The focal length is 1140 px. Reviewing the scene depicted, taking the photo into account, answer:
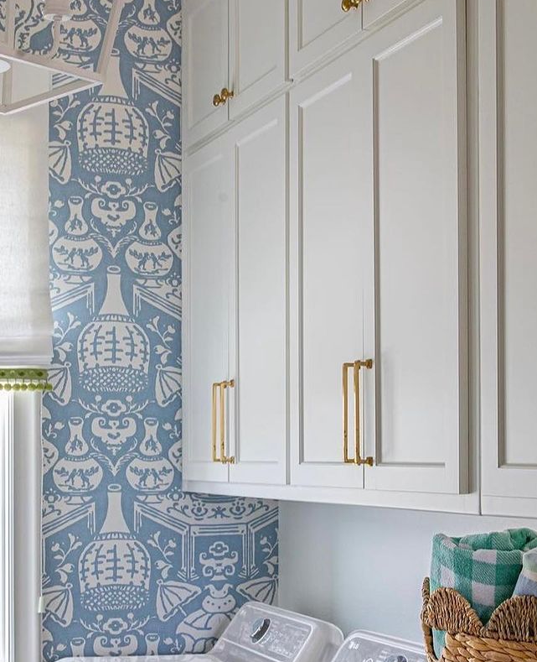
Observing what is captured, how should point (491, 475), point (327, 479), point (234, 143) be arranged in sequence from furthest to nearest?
point (234, 143) > point (327, 479) > point (491, 475)

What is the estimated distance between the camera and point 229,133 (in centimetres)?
279

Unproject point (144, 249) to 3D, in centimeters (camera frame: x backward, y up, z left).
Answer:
(-308, 22, 34)

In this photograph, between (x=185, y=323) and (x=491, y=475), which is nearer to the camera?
(x=491, y=475)

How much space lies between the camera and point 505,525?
222 centimetres

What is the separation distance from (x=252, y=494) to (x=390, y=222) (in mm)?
852

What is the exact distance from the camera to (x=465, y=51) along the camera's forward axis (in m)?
1.85

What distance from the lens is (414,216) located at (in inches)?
77.5

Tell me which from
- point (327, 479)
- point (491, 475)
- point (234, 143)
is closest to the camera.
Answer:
point (491, 475)

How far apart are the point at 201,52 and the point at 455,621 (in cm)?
195

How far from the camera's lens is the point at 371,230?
2.10 metres

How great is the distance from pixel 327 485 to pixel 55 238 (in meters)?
1.14

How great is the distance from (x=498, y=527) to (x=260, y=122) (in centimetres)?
103

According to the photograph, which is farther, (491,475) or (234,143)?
(234,143)

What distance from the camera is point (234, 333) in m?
2.74

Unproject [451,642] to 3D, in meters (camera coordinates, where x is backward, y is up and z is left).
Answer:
(-1.45, -0.39, -0.23)

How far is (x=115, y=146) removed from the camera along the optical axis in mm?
3074

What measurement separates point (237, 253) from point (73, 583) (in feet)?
3.17

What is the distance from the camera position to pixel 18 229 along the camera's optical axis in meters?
2.88

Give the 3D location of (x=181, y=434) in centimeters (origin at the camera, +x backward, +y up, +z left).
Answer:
(-309, -28, 24)

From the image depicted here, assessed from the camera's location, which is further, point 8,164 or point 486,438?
point 8,164

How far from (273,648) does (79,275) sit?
1.08 meters

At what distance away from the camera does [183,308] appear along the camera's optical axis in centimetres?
308
